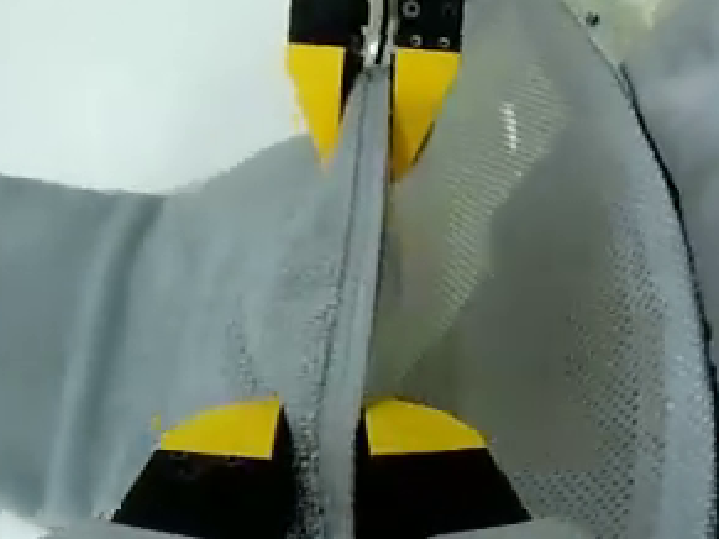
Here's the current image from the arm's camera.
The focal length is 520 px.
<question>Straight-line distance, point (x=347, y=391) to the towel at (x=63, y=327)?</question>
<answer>22.4 cm</answer>
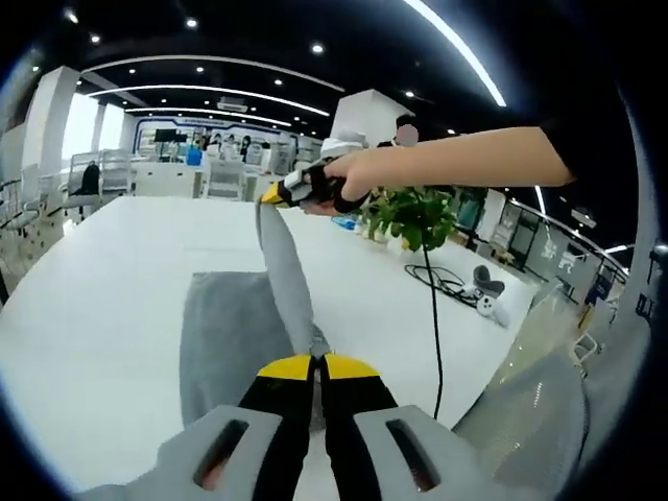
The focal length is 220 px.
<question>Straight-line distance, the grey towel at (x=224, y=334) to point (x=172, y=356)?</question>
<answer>9.1 cm</answer>
